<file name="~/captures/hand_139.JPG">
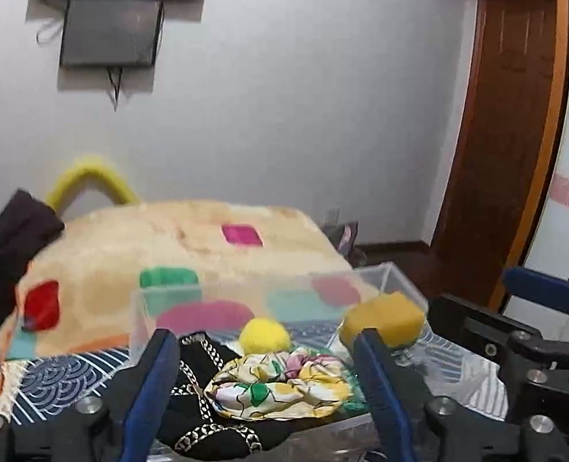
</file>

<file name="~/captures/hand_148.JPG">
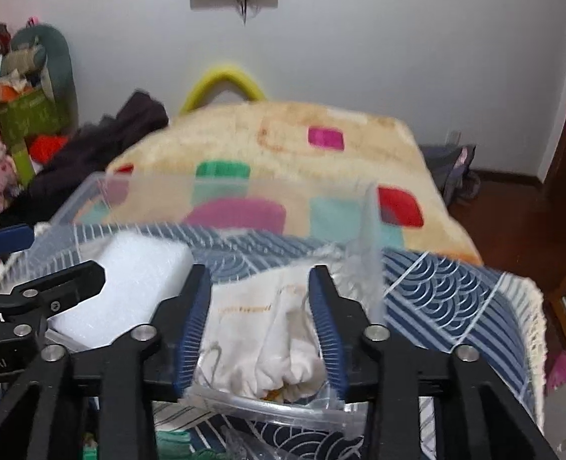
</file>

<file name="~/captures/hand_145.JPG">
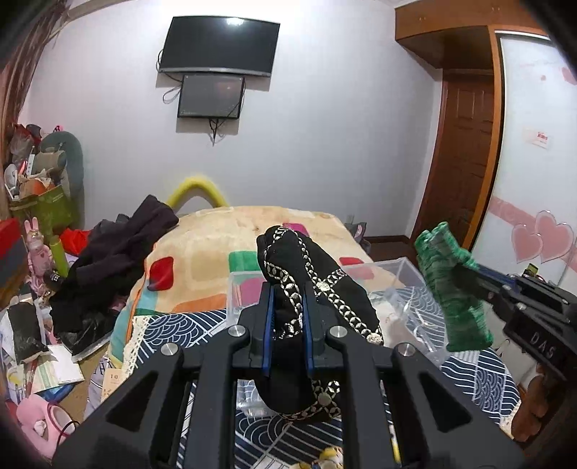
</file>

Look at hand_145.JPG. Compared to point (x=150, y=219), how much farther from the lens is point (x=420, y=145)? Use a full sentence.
The additional distance from the camera to point (x=420, y=145), beyond point (x=150, y=219), is 45.0 in.
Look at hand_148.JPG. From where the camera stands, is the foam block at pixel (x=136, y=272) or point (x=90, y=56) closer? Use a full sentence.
Of the foam block at pixel (x=136, y=272) and point (x=90, y=56), the camera is closer to the foam block at pixel (x=136, y=272).
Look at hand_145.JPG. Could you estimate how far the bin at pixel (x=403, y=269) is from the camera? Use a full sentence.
Measured from the camera, the bin at pixel (x=403, y=269) is 11.8 in away.
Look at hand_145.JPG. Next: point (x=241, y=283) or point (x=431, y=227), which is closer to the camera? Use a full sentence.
Of point (x=241, y=283) and point (x=431, y=227), the camera is closer to point (x=241, y=283).
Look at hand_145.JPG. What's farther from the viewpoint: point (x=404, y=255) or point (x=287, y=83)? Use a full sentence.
Comparing point (x=404, y=255) with point (x=287, y=83), the object at greater depth is point (x=404, y=255).
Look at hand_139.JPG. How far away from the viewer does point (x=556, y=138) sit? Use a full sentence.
The photo places point (x=556, y=138) at a depth of 39.2 in.
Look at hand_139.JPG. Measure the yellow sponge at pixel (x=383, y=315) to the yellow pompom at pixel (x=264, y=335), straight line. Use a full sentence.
The real-world distance between the yellow sponge at pixel (x=383, y=315) and the yellow pompom at pixel (x=264, y=335) is approximately 4.1 in.
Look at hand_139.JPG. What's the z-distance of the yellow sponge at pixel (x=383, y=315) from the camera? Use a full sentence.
Measured from the camera, the yellow sponge at pixel (x=383, y=315) is 10.4 in away.
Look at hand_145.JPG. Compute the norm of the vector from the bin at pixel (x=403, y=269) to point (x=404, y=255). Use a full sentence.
The straight-line distance between the bin at pixel (x=403, y=269) and point (x=404, y=255) is 78.5 in.
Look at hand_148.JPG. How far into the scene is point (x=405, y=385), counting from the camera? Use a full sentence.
The distance between the lens and point (x=405, y=385) is 2.4 in.
